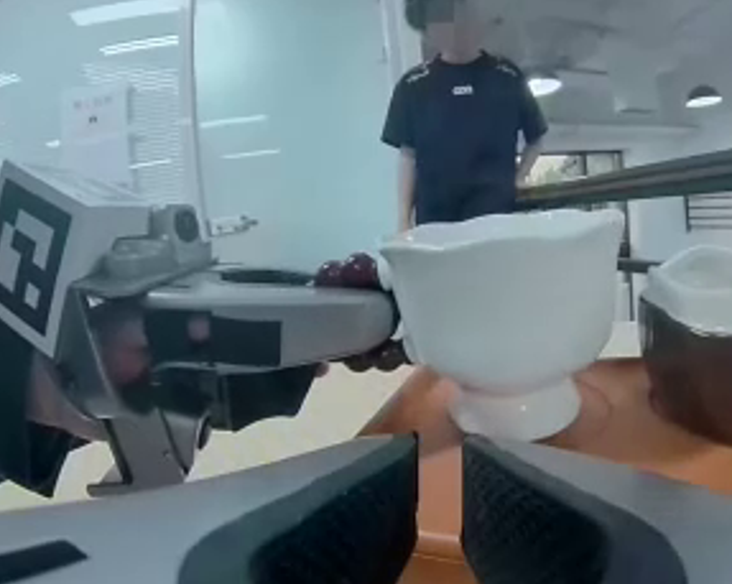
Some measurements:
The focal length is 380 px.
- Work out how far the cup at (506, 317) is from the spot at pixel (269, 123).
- 169.8 centimetres.
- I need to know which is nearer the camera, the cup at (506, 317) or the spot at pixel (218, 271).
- The cup at (506, 317).
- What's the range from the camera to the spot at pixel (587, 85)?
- 360.0 centimetres.
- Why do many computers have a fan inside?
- The fan moves air over hot parts to keep them from overheating.
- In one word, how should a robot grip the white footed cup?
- Gently
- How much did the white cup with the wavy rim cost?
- I can't tell what the cup cost from a photo.
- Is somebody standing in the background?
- Yes, someone is.
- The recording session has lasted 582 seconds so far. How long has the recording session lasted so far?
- It has lasted 582 seconds so far.
